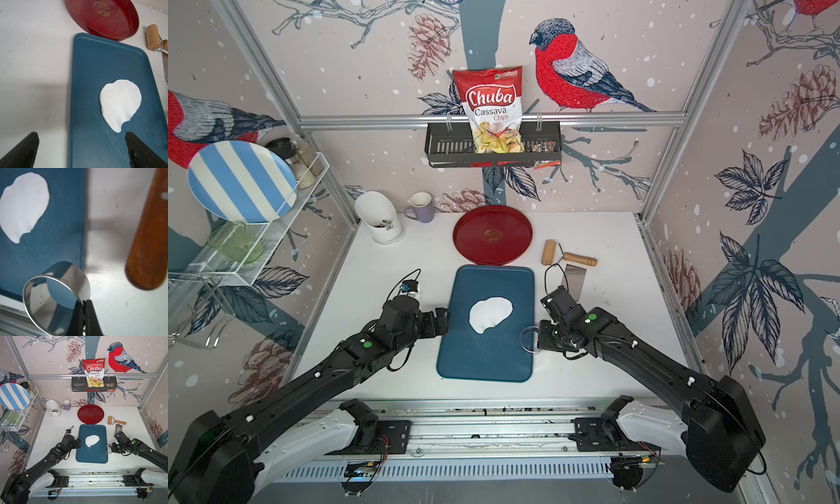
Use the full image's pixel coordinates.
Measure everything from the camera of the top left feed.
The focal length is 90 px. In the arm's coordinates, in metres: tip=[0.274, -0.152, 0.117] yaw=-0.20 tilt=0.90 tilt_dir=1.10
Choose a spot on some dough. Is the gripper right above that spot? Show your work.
Dough: pixel (120, 102)
Going straight down, the gripper lands at: (65, 129)
Offset right in the image ≈ 0.131 m
Offset up in the image ≈ 0.057 m
Image right, in the arm's axes = (cos(yaw), sin(yaw)) = (cos(-0.20), sin(-0.20)) = (0.980, -0.199)
Image up, in the arm's axes = (-sin(yaw), cos(yaw)) = (0.199, 0.980)
Move = offset right × image right + offset up × image up = 0.131 × (0.980, -0.199) + 0.057 × (0.199, 0.980) = (0.140, 0.030) m
New position = tip + move = (0.274, -0.152) + (0.140, 0.030) = (0.414, -0.122) m
Length of the move = √(0.140² + 0.030²) = 0.143 m
Lined up (within 0.02 m)? 0.143 ≥ 0.02, so no
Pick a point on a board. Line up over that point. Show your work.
Board: pixel (88, 65)
Going straight down, the gripper lands at: (65, 129)
Offset right in the image ≈ 0.050 m
Offset up in the image ≈ 0.144 m
Image right, in the arm's axes = (cos(yaw), sin(yaw)) = (cos(-0.20), sin(-0.20)) = (0.980, -0.199)
Image up, in the arm's axes = (-sin(yaw), cos(yaw)) = (0.199, 0.980)
Move = offset right × image right + offset up × image up = 0.050 × (0.980, -0.199) + 0.144 × (0.199, 0.980) = (0.078, 0.131) m
New position = tip + move = (0.274, -0.152) + (0.078, 0.131) = (0.352, -0.021) m
Length of the move = √(0.078² + 0.131²) = 0.152 m
Lined up already (within 0.02 m)? 0.152 ≥ 0.02, so no
